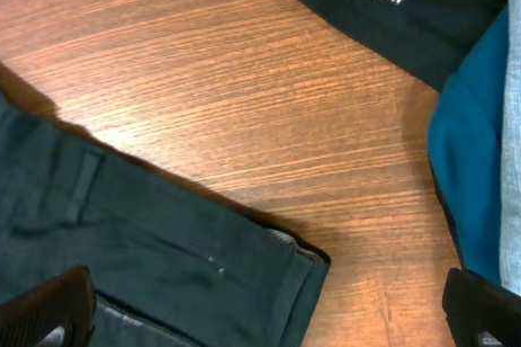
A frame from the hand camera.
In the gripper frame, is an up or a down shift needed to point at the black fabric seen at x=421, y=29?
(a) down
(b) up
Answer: (b) up
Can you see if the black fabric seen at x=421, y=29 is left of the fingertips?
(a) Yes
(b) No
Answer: (b) No
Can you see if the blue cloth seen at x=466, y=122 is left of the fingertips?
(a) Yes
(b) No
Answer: (b) No
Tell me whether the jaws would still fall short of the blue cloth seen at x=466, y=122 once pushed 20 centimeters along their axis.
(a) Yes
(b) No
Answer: (b) No
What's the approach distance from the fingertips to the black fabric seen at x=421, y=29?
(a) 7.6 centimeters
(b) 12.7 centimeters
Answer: (b) 12.7 centimeters
